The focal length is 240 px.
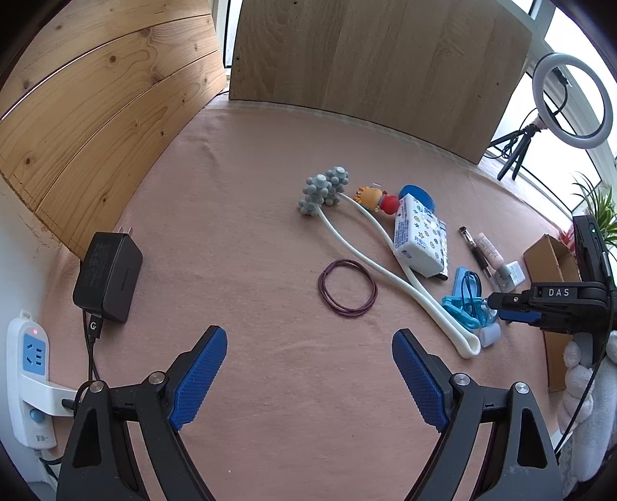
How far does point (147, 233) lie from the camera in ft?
0.631

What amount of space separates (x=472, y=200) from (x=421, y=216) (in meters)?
0.204

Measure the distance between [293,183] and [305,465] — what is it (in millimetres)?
270

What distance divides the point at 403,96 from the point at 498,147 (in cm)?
45.2

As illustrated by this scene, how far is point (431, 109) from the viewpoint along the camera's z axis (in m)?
0.346

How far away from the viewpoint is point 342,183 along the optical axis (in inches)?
8.69

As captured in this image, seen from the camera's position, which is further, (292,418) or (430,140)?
(430,140)

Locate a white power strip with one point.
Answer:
[33,382]

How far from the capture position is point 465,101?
31.6cm

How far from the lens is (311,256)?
213mm

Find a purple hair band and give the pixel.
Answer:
[347, 288]

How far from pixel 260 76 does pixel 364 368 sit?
45.8cm

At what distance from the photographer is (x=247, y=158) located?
10.43 inches

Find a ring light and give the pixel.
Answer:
[571, 100]

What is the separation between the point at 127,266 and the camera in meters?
0.152

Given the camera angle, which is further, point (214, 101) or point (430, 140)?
point (430, 140)

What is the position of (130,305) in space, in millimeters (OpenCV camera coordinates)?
(-152, 37, 158)

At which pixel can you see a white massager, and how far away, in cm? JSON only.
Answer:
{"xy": [386, 266], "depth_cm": 22.3}

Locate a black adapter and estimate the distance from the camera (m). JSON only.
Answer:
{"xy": [108, 276], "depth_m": 0.128}

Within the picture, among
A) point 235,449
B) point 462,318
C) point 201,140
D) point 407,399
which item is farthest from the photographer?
point 201,140

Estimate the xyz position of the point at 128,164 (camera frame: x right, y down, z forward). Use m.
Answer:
(-0.202, -0.109, 0.192)

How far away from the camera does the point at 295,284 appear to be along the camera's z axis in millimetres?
197
